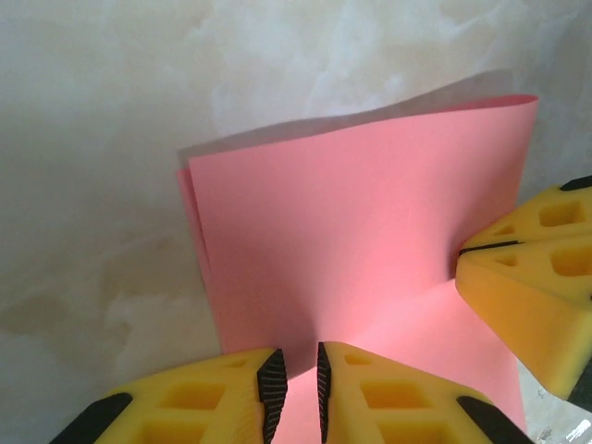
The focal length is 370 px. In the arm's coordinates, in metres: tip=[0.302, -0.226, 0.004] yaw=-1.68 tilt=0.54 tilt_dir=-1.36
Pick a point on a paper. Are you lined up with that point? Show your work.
Paper: pixel (351, 230)
Going straight down, the gripper lands at: (293, 357)
Gap right in the picture ~ 0.009 m
Gap up in the picture ~ 0.035 m
Picture right, in the arm's axes = (cos(yaw), sin(yaw)) = (cos(-1.68), sin(-1.68)) = (-0.109, -0.994)
Picture up, in the arm's axes = (-sin(yaw), cos(yaw)) = (0.994, -0.109)
Move = gap right * picture right + gap up * picture up = 0.009 * (-0.109, -0.994) + 0.035 * (0.994, -0.109) = (0.034, -0.013) m
Target = tip + move = (0.302, -0.226) + (0.034, -0.013) = (0.336, -0.239) m
Length of the move = sqrt(0.034**2 + (-0.013)**2) = 0.036 m
Lined up (within 0.02 m)? 0.036 >= 0.02, so no
